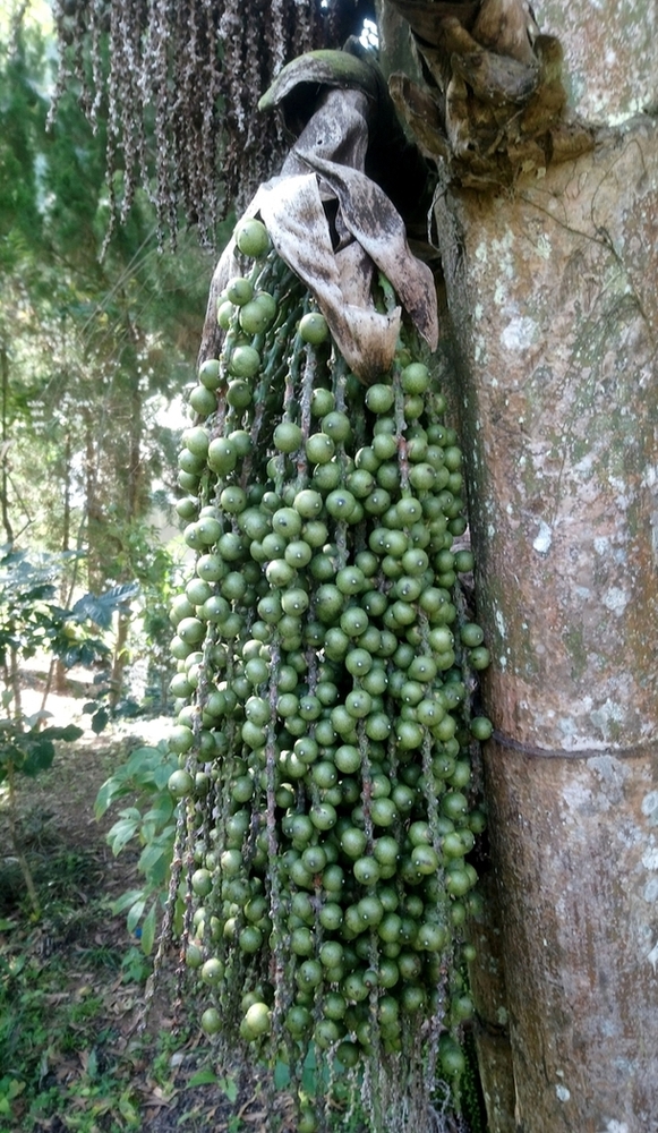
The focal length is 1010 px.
Determine the physical width of the dried leaf sheath seen at (340, 238).
(a) 3 centimetres
(b) 2 centimetres
(c) 6 centimetres
(d) 13 centimetres
(d)

camera to the dried leaf sheath seen at (340, 238) distance pls
(a) 72 centimetres
(b) 244 centimetres
(c) 448 centimetres
(d) 133 centimetres
(a)

